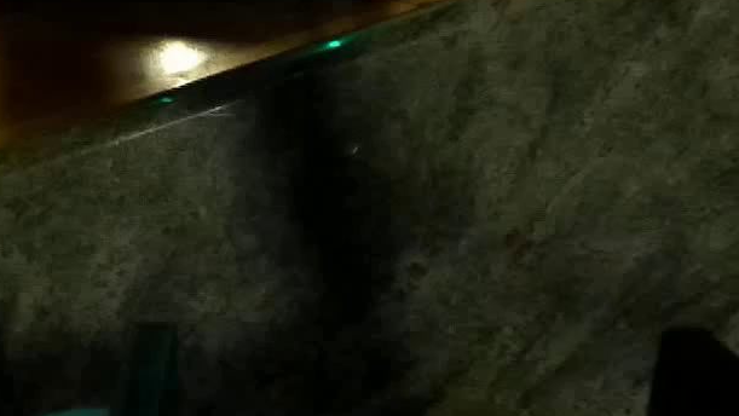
The spot at (563, 379) is how far from the camera? Approx. 50.1 centimeters.
Which of the spot at (175, 301) and the spot at (728, 144) is at the front, depth-wise? The spot at (175, 301).
What is the distance between the camera and the spot at (167, 272)? Approx. 44.3 centimeters.
Estimate the true distance between the spot at (563, 379) and the spot at (167, 272). Approx. 22.4 centimeters.
